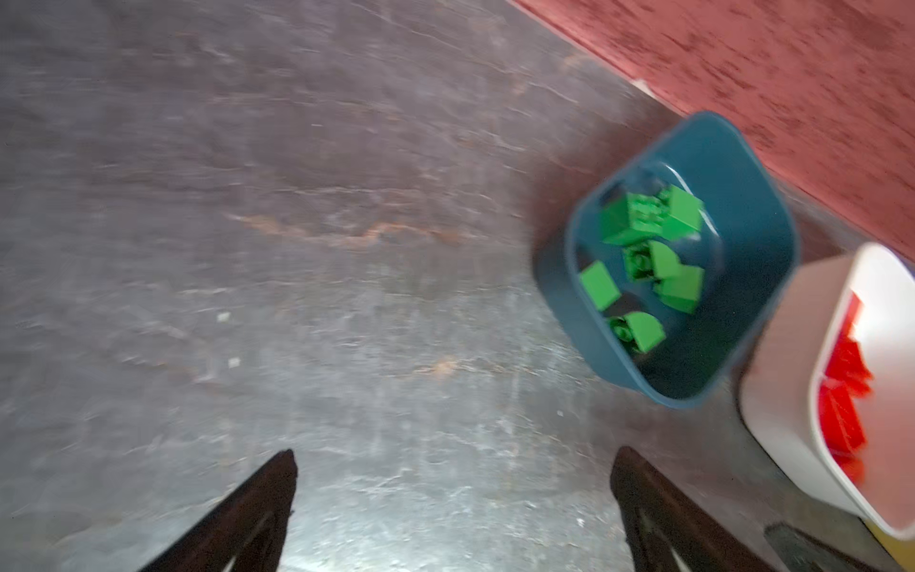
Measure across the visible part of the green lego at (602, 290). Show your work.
Actual span ~ 3.5 cm
Endpoints: (588, 266), (610, 304)
Span in the image = sqrt((610 - 588)**2 + (304 - 266)**2) = 44 px
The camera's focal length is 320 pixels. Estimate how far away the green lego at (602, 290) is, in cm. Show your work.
Distance from the camera = focal length * actual span / span in the image = 320 * 3.5 / 44 = 25.5 cm
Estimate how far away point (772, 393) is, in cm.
29.7
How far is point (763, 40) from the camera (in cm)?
31.8
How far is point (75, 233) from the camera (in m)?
0.20
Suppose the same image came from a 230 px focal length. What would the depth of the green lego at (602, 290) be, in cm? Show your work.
Distance from the camera = focal length * actual span / span in the image = 230 * 3.5 / 44 = 18.3 cm
